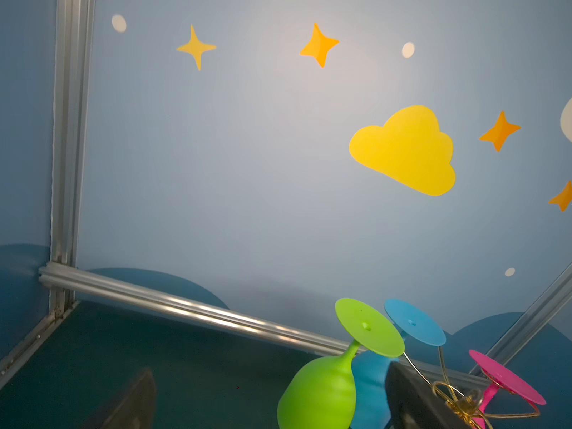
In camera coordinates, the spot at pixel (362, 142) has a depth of 488 millimeters.
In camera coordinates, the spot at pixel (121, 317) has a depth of 475 millimeters.
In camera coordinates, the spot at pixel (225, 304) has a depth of 570 millimeters.
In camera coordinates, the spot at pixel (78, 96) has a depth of 392 millimeters.
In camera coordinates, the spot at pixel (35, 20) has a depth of 331 millimeters.
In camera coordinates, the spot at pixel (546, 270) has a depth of 672 millimeters.
